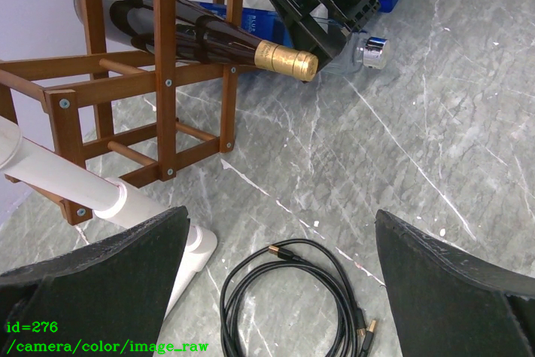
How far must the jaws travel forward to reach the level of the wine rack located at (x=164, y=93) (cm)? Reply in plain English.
20.3 cm in the pointing direction.

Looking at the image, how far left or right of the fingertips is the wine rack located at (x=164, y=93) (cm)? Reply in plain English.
I'd say 13.3 cm left.

